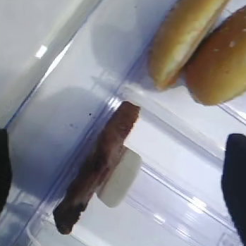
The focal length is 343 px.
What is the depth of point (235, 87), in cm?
21.2
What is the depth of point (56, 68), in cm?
28.0
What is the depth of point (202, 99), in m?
0.231
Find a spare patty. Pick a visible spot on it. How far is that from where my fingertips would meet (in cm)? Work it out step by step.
Where the fingertips would meet: at (120, 148), depth ≈ 12.2 cm
Spare patty: at (99, 166), depth ≈ 19.1 cm
Forward = object depth - fingertip depth = 19.1 - 12.2 = 6.9 cm
Right of the fingertips ≈ -1.2 cm
Down from the fingertips ≈ 2.4 cm
Total distance = √(forward² + right² + down²) = √(6.9² + (-1.2)² + 2.4²) = 7.4 cm
